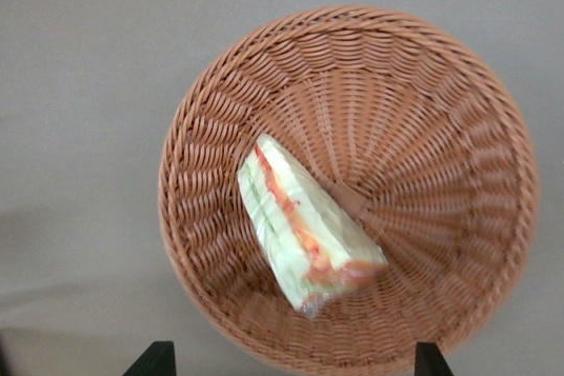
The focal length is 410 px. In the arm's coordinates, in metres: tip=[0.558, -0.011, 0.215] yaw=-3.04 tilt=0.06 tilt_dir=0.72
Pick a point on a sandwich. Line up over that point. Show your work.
Sandwich: at (306, 228)
Going straight down, the gripper lands at: (315, 270)
Gap right in the image ≈ -0.007 m
Gap up in the image ≈ 0.024 m
Image right, in the arm's axes = (cos(yaw), sin(yaw)) = (cos(-3.04), sin(-3.04)) = (-0.995, -0.101)
Image up, in the arm's axes = (-sin(yaw), cos(yaw)) = (0.101, -0.995)
Move = gap right · image right + gap up · image up = -0.007 · (-0.995, -0.101) + 0.024 · (0.101, -0.995) = (0.009, -0.023) m
Goal = tip + move = (0.558, -0.011) + (0.009, -0.023) = (0.567, -0.034) m
Length of the move = √(0.009² + (-0.023)²) = 0.025 m
Lined up already (within 0.02 m)? 0.025 ≥ 0.02, so no
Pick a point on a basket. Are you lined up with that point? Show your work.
Basket: at (463, 97)
Going straight down, the gripper lands at: (315, 270)
Gap right in the image ≈ 0.109 m
Gap up in the image ≈ 0.111 m
Image right, in the arm's axes = (cos(yaw), sin(yaw)) = (cos(-3.04), sin(-3.04)) = (-0.995, -0.101)
Image up, in the arm's axes = (-sin(yaw), cos(yaw)) = (0.101, -0.995)
Move = gap right · image right + gap up · image up = 0.109 · (-0.995, -0.101) + 0.111 · (0.101, -0.995) = (-0.097, -0.121) m
Goal = tip + move = (0.558, -0.011) + (-0.097, -0.121) = (0.461, -0.132) m
Length of the move = √((-0.097)² + (-0.121)²) = 0.155 m
Lined up (within 0.02 m)? 0.155 ≥ 0.02, so no
